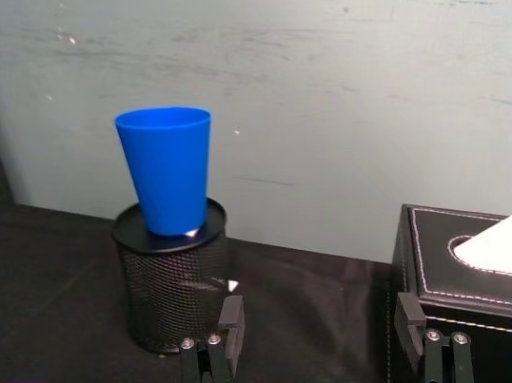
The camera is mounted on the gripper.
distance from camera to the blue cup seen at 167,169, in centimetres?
About 24.0cm

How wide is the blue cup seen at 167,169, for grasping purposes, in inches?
About 2.0in

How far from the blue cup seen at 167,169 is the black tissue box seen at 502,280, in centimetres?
About 22.8cm

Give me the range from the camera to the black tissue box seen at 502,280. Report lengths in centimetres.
About 24.0cm

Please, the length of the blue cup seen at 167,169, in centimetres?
About 9.5cm

